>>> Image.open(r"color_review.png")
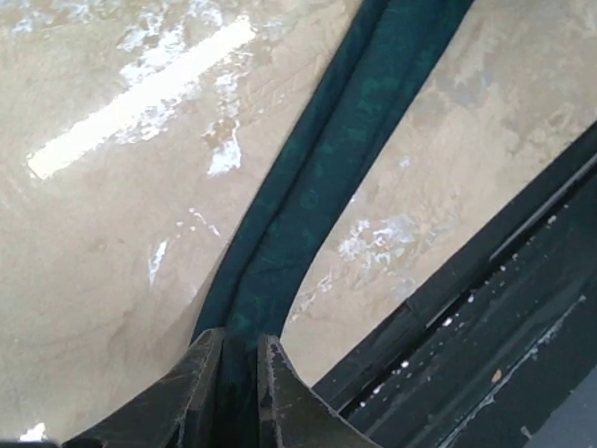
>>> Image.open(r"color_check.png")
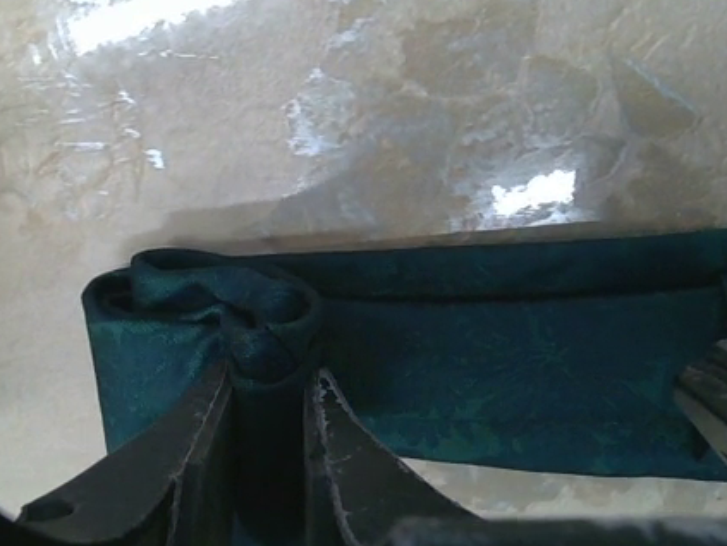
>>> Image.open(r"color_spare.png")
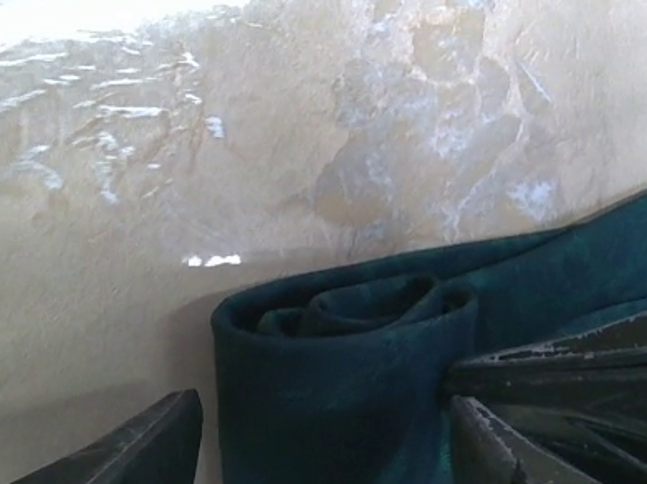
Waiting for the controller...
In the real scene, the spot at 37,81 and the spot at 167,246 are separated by 5 cm, point to point.
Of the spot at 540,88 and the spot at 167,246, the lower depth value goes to the spot at 167,246.
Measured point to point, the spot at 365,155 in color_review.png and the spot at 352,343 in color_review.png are 12 cm apart.
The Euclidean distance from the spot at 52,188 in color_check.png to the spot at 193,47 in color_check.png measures 5 cm.
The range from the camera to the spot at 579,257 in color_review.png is 39 cm.
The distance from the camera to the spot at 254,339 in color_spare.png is 14 cm.
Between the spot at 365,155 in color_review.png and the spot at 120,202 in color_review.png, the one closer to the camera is the spot at 120,202 in color_review.png.
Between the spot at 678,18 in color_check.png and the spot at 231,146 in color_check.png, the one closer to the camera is the spot at 678,18 in color_check.png.
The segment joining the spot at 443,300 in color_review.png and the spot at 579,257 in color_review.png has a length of 12 cm.
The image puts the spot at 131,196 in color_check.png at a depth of 17 cm.
